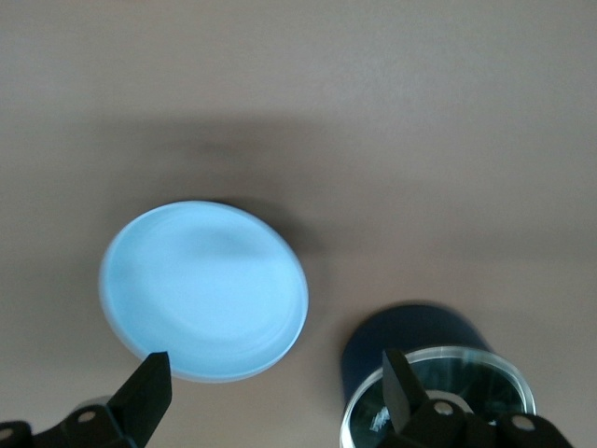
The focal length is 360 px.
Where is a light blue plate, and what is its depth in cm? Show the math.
Location: (202, 290)
Edge pixels: (110, 244), (298, 336)
Size in the image = sqrt((298 - 110)^2 + (336 - 244)^2) = 209 px
Physical size ≈ 20.1 cm
Depth = focal length * physical size / size in the image = 360 * 20.1 / 209 = 34.6 cm
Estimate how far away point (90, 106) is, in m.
0.324
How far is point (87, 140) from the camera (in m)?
0.334
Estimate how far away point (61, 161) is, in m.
0.340
